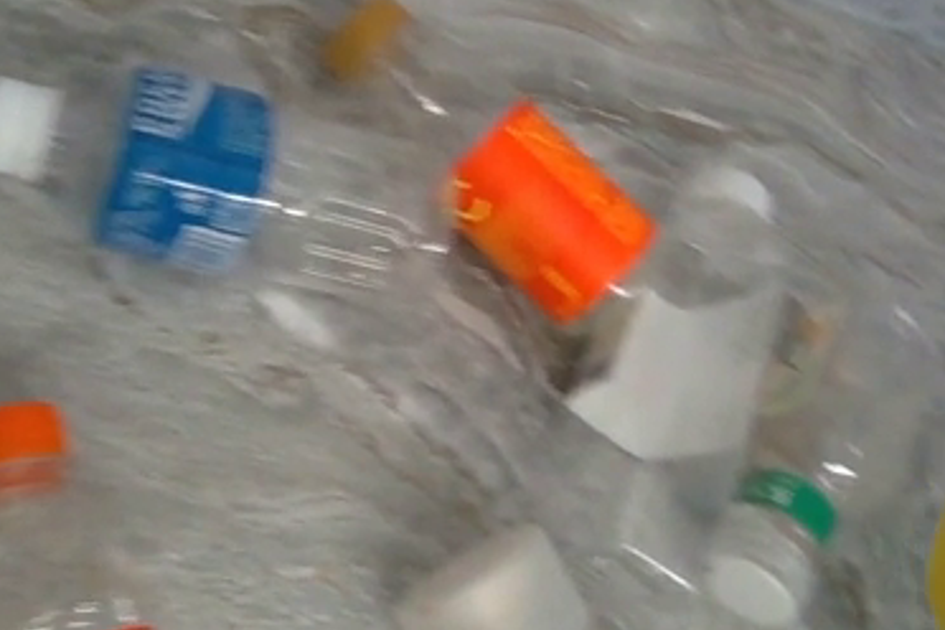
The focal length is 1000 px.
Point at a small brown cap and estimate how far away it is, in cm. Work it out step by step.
Position in the image: (367, 31)
Edges: (329, 78), (398, 3)
Apparent size = √((398 − 329)² + (78 − 3)²) = 102 px
Actual size ≈ 4.1 cm
Distance from the camera = focal length × actual size ÷ apparent size = 1000 × 4.1 ÷ 102 = 40.2 cm
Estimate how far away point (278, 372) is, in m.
0.36
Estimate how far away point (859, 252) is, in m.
0.56
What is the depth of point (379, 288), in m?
0.40
